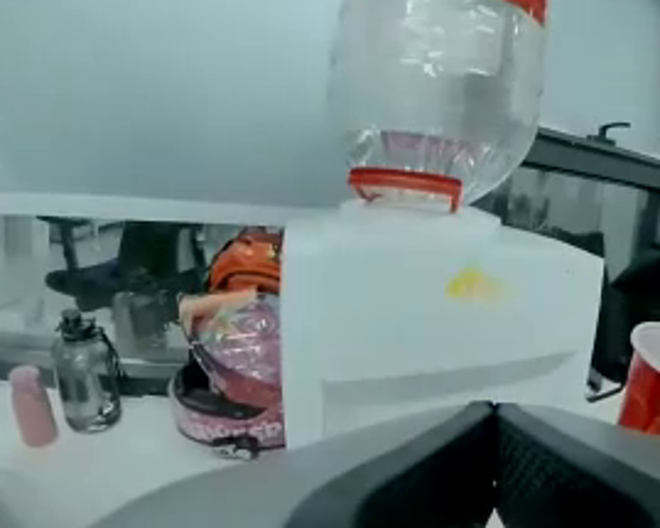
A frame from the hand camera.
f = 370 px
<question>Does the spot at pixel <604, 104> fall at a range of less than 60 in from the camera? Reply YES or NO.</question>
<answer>YES</answer>
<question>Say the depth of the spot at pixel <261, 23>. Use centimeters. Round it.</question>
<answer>Its depth is about 76 cm.</answer>
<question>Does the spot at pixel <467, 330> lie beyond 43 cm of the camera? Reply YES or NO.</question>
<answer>NO</answer>
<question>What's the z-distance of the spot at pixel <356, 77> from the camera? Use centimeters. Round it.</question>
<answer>32 cm.</answer>
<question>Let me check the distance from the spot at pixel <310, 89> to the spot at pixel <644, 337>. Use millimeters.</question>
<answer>roughly 799 mm</answer>
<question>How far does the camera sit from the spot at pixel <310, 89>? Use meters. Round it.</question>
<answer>Depth: 0.80 m.</answer>
